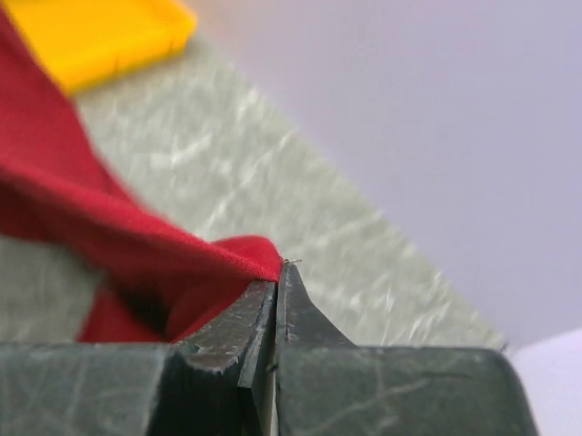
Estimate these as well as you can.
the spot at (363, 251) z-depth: 73.8 centimeters
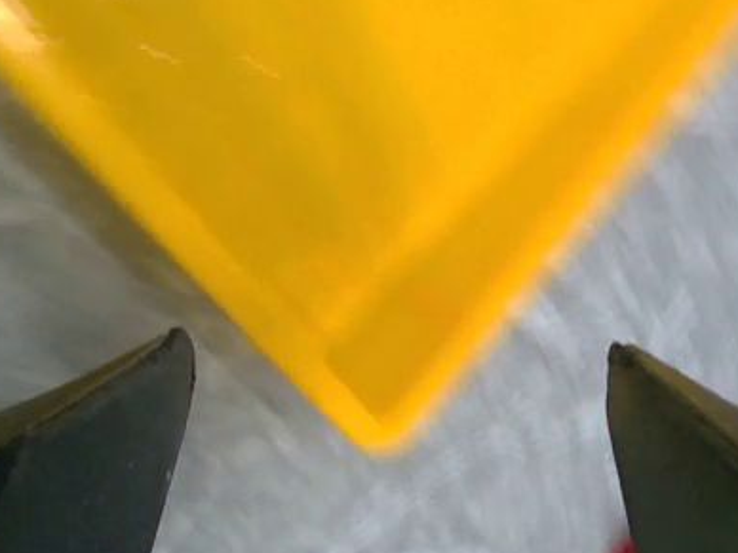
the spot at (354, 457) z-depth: 34.9 centimeters
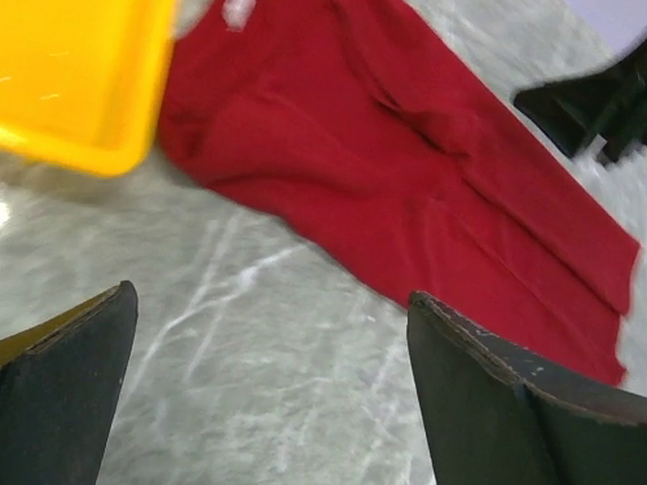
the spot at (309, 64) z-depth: 39.3 centimeters
